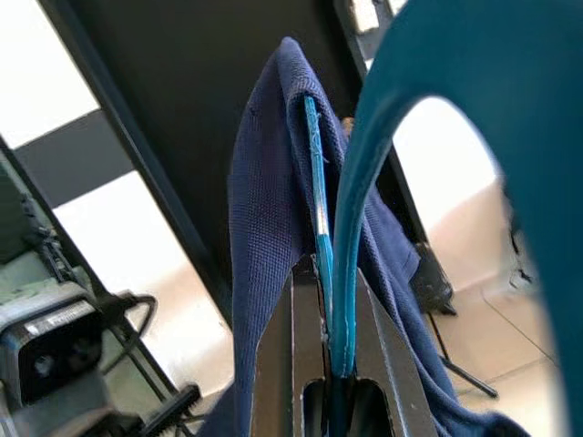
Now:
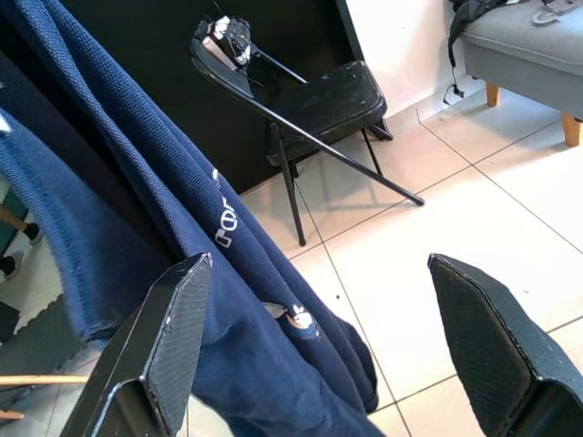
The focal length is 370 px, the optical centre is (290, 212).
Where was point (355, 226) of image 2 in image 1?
hidden
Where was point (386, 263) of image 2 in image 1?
out of view
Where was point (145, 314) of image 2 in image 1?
on the gripper
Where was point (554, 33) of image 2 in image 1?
out of view
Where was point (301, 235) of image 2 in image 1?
hidden
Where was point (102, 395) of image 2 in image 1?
on the gripper
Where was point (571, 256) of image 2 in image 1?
out of view
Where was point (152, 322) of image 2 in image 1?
on the gripper
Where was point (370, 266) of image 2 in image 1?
out of view
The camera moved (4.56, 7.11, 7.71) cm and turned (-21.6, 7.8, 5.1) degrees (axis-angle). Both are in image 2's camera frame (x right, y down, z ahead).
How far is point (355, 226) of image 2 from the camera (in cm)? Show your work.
Match in image 1: hidden, so can't triangulate
Estimated depth ≈ 124.7 cm
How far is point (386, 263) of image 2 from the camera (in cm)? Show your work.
Match in image 1: out of view, so can't triangulate
Estimated depth ≈ 108.4 cm
